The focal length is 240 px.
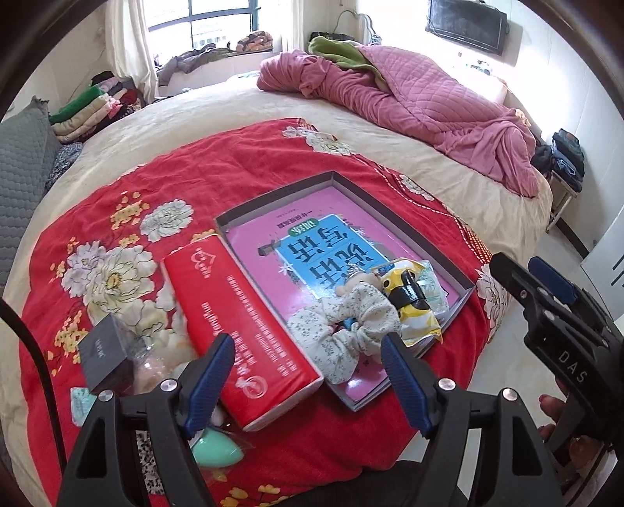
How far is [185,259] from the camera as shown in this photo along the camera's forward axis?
20.9 centimetres

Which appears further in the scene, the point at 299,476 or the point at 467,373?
the point at 467,373

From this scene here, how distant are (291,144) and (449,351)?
508 millimetres

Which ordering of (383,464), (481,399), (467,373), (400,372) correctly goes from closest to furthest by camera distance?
(481,399), (400,372), (383,464), (467,373)

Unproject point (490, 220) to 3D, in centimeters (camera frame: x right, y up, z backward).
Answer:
(37.7, 11.0, -38.7)

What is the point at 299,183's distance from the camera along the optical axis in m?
0.373

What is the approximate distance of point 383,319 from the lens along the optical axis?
0.198 m

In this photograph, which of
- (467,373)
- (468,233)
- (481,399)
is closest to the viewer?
(481,399)

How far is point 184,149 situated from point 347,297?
571mm

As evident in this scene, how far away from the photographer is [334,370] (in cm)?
19.6

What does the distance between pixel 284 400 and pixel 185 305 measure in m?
0.112

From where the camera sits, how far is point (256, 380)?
0.504 feet

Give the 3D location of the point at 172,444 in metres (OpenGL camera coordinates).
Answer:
(-0.038, -0.048, -0.046)

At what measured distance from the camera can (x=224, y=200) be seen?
0.395m

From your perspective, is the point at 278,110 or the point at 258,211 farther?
the point at 278,110

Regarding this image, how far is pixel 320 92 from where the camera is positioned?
0.773 meters

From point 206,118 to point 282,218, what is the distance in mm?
683

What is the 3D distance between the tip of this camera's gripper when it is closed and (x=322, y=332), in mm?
79

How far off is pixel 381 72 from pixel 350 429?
1088mm

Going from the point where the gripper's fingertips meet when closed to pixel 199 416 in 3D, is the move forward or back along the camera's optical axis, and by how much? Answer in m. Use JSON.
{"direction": "back", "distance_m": 0.064}

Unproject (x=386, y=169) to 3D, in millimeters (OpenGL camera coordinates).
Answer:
(162, 218, -454)

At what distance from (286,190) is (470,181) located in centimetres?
46.7

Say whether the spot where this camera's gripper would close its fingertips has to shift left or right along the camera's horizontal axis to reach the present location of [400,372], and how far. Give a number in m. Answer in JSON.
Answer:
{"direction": "right", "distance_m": 0.038}

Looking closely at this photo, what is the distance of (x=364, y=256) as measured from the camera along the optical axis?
0.321 meters

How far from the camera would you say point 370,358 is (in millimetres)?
238

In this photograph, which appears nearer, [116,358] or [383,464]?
[116,358]

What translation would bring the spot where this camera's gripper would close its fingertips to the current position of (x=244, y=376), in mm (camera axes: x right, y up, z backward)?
(-46, -38, -24)
